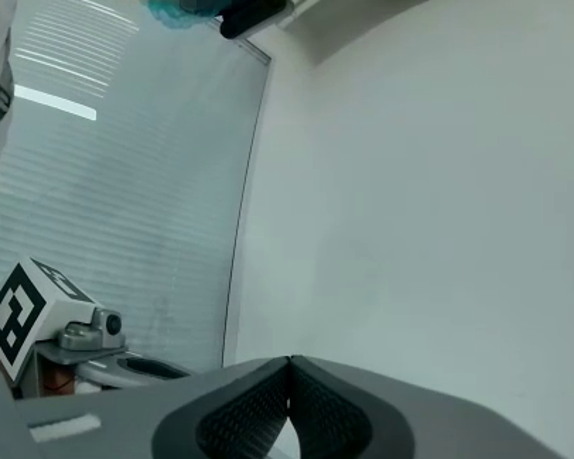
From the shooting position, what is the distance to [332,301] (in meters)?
0.65

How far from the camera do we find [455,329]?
1.239ft

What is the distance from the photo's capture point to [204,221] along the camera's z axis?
61.3 cm

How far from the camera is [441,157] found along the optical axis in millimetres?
525

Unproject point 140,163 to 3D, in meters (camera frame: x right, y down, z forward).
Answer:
(-0.398, -0.190, 0.521)

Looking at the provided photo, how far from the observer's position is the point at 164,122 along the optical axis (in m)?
0.58

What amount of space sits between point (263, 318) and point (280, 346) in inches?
4.89

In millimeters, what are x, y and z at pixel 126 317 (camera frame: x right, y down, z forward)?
(-396, 202, 428)

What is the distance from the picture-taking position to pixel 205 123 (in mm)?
667

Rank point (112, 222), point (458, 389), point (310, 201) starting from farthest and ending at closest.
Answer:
1. point (310, 201)
2. point (112, 222)
3. point (458, 389)

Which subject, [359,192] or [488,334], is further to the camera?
[359,192]

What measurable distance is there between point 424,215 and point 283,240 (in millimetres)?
462

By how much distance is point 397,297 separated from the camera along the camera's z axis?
50.8cm

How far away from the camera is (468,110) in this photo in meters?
0.49

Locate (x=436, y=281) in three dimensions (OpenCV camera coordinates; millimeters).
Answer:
(370, 122, 449)

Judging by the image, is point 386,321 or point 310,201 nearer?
point 386,321

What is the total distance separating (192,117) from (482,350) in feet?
3.34

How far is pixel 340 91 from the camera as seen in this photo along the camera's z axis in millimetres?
937

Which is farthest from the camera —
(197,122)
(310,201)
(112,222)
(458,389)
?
(310,201)

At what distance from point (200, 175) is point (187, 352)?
513 millimetres

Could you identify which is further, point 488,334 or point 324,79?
point 324,79

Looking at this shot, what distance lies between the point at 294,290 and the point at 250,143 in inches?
22.04

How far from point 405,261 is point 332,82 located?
0.97 metres
